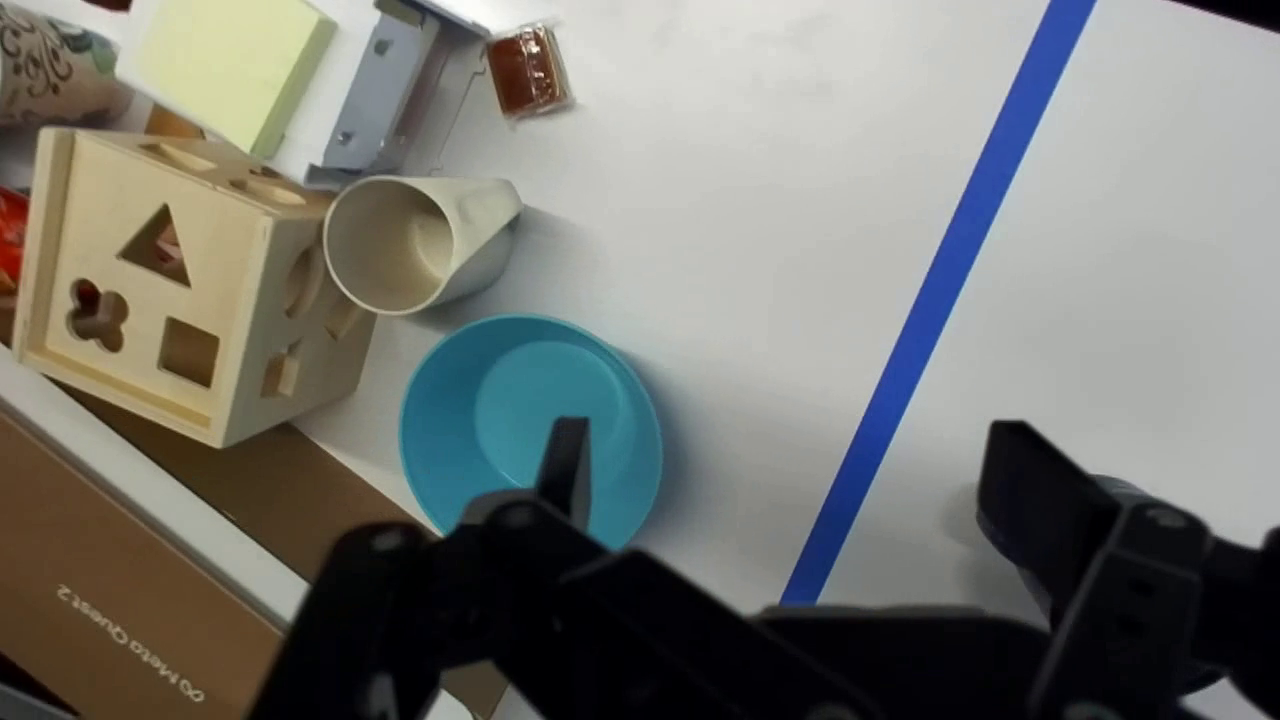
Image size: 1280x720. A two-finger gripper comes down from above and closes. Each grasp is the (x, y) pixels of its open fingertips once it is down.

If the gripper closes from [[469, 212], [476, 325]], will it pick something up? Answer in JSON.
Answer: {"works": false, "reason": "finger_hits_object"}

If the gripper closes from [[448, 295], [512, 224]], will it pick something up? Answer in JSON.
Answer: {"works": false, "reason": "too_narrow"}

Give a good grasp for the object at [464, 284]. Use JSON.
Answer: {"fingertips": [[465, 162], [483, 300]]}

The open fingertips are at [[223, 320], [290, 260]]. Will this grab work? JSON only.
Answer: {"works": false, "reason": "slips"}

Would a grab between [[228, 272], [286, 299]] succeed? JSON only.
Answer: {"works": true}

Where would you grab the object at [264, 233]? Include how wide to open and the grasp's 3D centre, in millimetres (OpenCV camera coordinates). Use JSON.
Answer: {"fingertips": [[231, 288], [283, 310]], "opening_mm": 32, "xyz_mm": [-212, -35, 401]}

